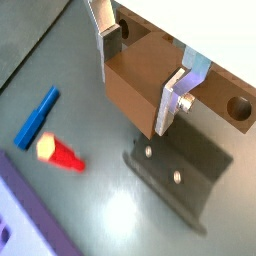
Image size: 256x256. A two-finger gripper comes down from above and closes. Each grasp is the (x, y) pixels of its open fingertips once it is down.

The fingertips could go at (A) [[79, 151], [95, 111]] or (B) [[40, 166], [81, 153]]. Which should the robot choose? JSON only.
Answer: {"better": "B", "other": "finger_hits_object"}

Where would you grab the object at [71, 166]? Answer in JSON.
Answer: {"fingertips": [[52, 176], [68, 134]]}

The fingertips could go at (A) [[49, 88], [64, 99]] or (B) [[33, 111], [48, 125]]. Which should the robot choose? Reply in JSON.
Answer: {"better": "B", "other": "off_balance"}

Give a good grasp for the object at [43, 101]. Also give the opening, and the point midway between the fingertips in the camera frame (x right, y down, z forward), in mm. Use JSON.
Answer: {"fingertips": [[28, 110], [50, 132]], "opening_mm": 61, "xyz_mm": [-158, -11, 287]}

